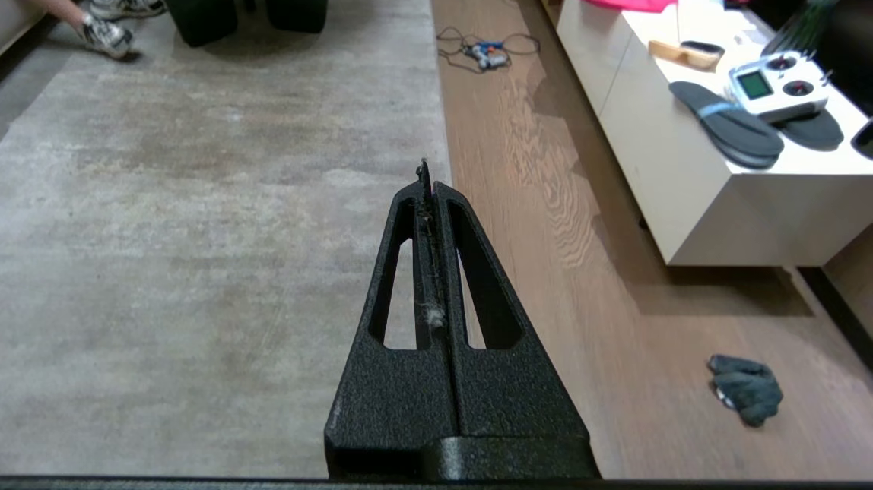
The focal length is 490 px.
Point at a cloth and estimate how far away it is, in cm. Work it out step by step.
Location: (747, 387)
Endpoints: (725, 405), (762, 364)
Span in the image = sqrt((762 - 725)**2 + (405 - 364)**2) = 55 px
True span ~ 11.5 cm
Distance from the camera = focal length * true span / span in the image = 490 * 11.5 / 55 = 102.5 cm
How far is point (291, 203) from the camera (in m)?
1.395
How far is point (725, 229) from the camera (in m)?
1.047
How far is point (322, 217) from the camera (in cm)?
136.2
